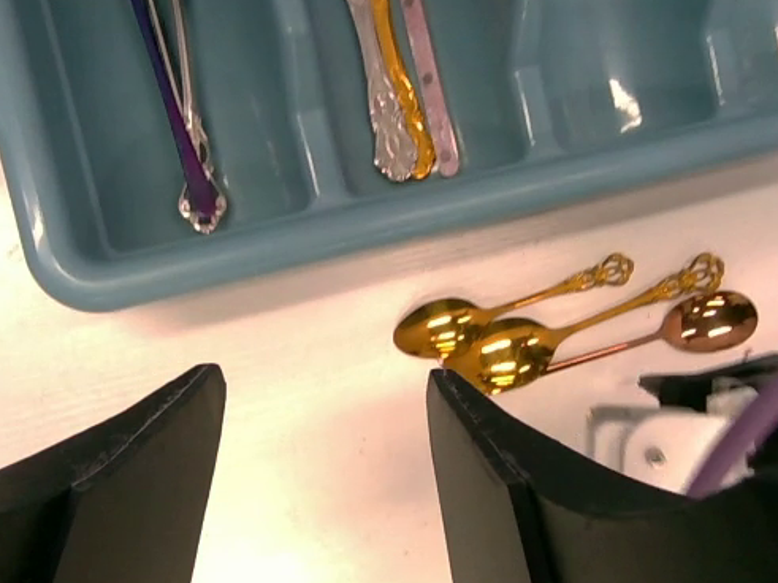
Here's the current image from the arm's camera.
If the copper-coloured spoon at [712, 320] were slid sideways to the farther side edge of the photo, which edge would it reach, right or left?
left
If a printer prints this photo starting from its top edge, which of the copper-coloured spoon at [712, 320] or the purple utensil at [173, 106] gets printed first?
the purple utensil
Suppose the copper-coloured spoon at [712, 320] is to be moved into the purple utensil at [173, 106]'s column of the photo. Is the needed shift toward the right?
no
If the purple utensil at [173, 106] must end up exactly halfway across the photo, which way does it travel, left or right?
right
